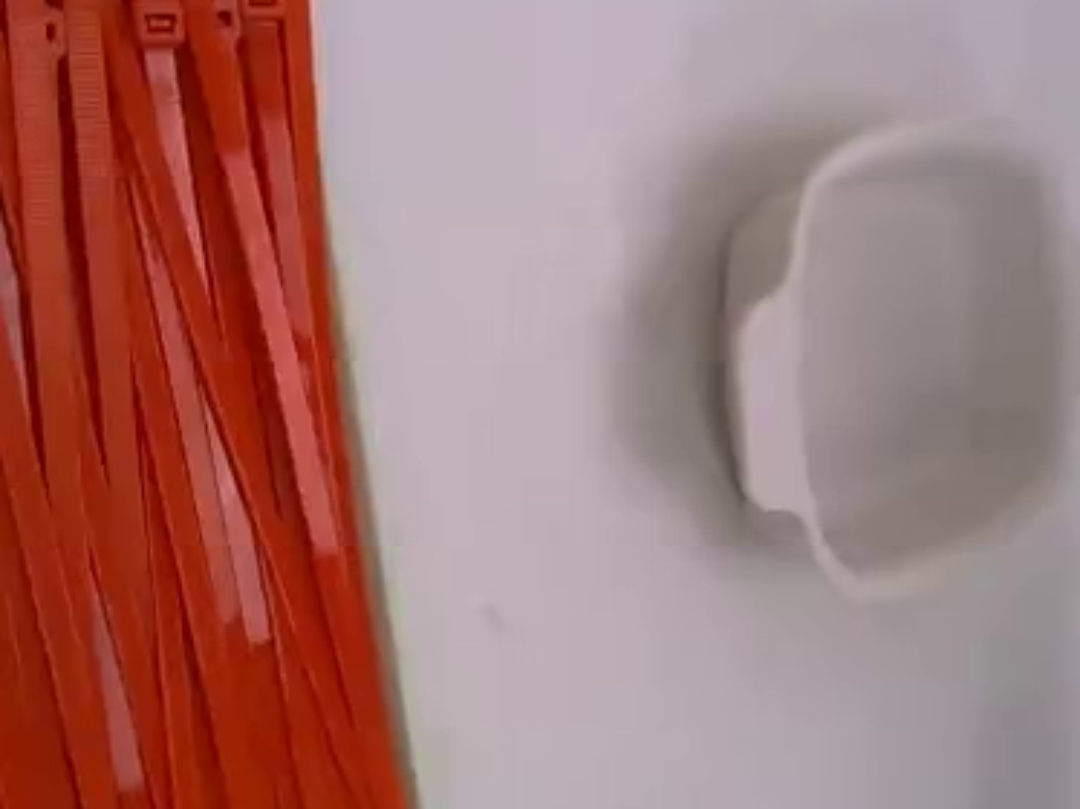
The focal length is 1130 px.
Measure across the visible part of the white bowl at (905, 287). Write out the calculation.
Actual span ≈ 14.6 cm
Edge pixels: (888, 131), (928, 580)
Span in pixels = √((928 − 888)² + (580 − 131)²) = 451 px
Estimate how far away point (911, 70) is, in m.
0.425
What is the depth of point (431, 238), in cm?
27.3
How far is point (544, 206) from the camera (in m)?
0.298
